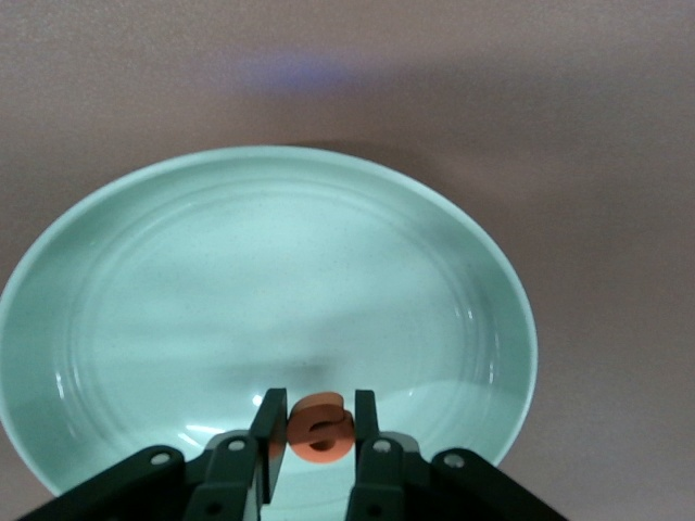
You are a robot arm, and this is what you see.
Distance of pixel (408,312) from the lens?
From where the picture was taken, pixel (408,312) is about 17 centimeters away.
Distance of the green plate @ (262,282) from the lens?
From where the picture was taken, the green plate @ (262,282) is about 16 centimeters away.
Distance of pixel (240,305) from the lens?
From where the picture was taken, pixel (240,305) is about 16 centimeters away.
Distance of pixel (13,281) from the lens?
From where the picture was taken, pixel (13,281) is about 13 centimeters away.
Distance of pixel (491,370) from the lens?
From where the picture was taken, pixel (491,370) is about 18 centimeters away.
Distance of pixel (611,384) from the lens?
From where the picture was taken, pixel (611,384) is about 21 centimeters away.
